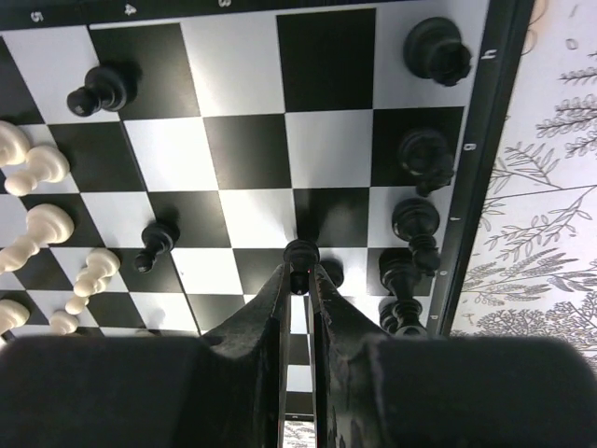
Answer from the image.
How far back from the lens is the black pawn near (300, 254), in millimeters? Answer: Looks like 154mm.
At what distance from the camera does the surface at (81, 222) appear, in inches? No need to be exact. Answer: Depth: 7in.
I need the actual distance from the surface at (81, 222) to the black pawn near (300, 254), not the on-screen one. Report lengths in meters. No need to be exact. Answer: roughly 0.11m
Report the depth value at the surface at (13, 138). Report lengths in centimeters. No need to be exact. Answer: The camera is 14cm from the surface at (13, 138).
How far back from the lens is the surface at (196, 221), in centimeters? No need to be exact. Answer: Maybe 17cm.
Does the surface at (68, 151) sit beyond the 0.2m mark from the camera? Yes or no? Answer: No.
